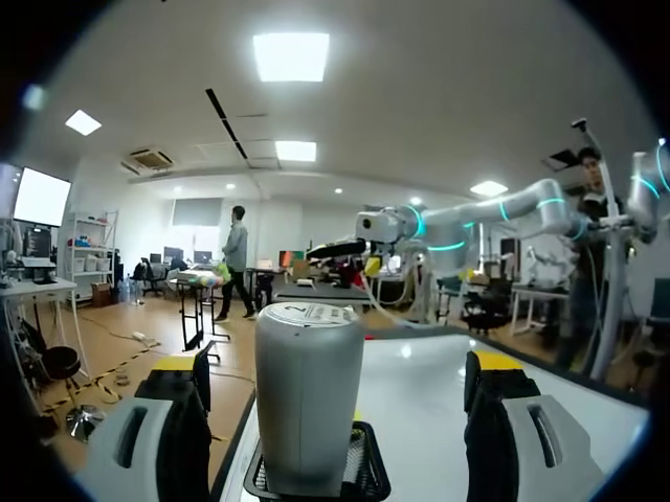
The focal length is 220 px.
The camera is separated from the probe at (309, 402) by 7 centimeters.
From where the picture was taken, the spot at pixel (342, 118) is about 222 centimeters away.
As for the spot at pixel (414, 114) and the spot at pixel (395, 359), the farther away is the spot at pixel (414, 114).
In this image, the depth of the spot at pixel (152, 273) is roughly 345 centimeters.
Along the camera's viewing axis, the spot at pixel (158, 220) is 375 centimeters out.
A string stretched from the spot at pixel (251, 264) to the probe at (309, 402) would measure 477 centimeters.
